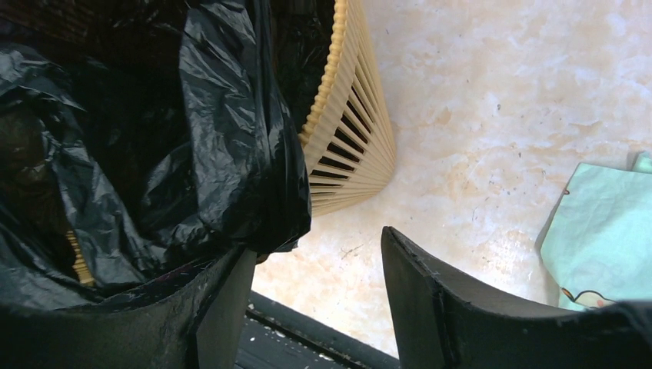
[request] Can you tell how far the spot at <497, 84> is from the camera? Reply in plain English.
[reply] Roughly 0.363 m.
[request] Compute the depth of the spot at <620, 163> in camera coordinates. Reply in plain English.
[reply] Roughly 0.327 m.
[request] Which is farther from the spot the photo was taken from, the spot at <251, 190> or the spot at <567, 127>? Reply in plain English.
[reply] I think the spot at <567, 127>.
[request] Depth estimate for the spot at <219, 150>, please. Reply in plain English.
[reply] About 0.111 m.
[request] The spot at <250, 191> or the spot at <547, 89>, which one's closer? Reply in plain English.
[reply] The spot at <250, 191>.
